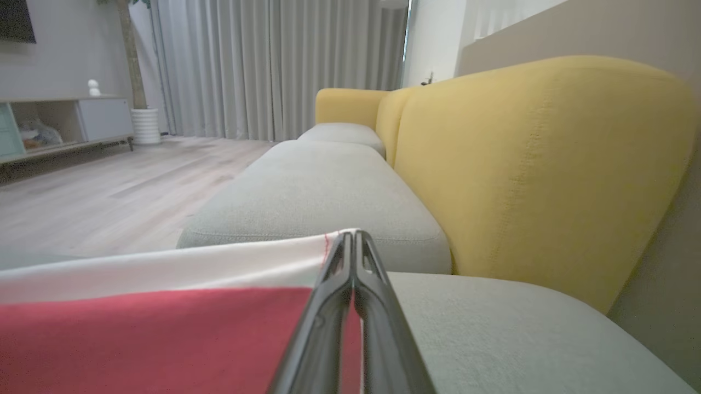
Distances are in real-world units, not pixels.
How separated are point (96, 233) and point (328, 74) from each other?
2.916 meters

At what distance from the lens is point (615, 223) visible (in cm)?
43.7

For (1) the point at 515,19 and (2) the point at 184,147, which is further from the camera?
(2) the point at 184,147

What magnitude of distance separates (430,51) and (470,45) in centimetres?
76.2

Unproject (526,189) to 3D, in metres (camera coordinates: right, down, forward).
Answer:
(0.283, -0.047, 0.433)

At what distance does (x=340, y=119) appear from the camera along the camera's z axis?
266.1 centimetres

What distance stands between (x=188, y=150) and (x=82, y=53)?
115.6 centimetres

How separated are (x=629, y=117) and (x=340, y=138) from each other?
1.436 metres

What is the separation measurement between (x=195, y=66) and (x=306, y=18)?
4.744 feet

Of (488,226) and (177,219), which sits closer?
(488,226)

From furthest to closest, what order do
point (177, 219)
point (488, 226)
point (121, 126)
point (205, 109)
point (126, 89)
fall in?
point (205, 109), point (126, 89), point (121, 126), point (177, 219), point (488, 226)

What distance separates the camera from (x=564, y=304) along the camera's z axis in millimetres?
339

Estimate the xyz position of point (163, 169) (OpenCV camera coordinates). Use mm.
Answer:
(-1430, -378, 2039)

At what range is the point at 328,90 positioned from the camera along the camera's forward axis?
8.791 ft

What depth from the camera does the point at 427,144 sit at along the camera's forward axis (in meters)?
0.875

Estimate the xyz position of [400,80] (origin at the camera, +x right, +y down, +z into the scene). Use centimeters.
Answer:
(60.8, -169.0, 328.9)

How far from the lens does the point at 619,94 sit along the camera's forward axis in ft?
1.222

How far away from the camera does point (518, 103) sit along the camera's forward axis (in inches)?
17.22

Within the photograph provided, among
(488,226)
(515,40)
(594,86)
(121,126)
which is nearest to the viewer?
(594,86)

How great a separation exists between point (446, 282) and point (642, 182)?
366 millimetres

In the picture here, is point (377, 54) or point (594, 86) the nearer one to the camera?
point (594, 86)

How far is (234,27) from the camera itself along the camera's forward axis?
9.984 ft

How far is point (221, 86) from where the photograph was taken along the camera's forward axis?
10.737 feet
